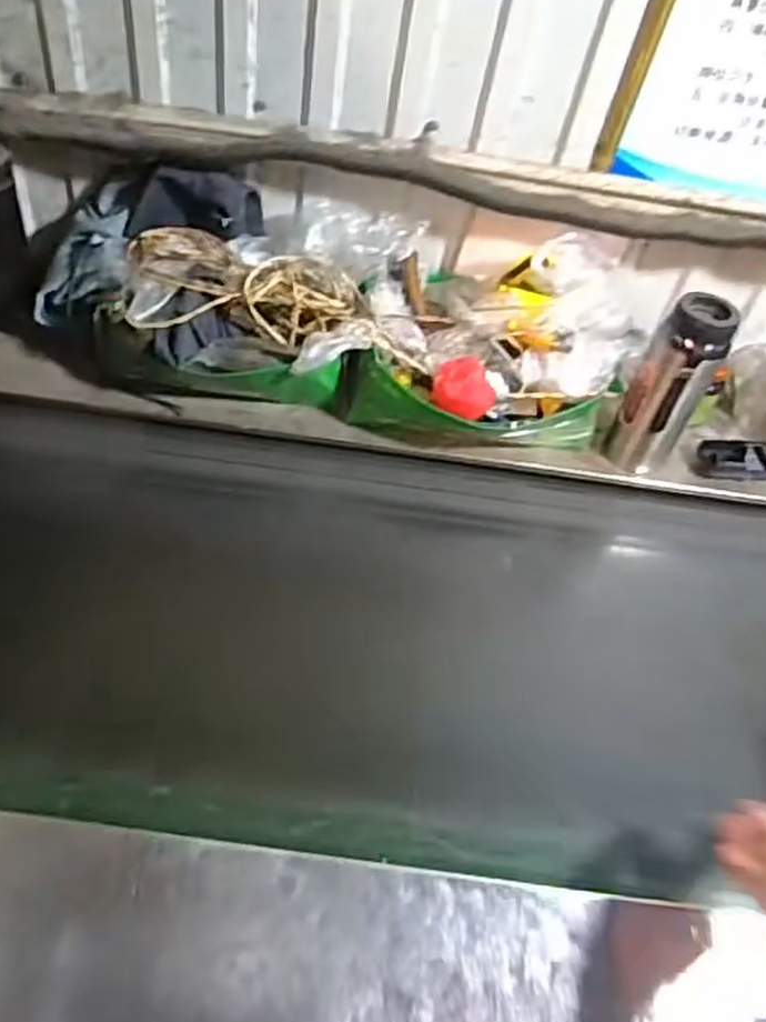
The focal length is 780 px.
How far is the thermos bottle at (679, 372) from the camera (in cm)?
88.9
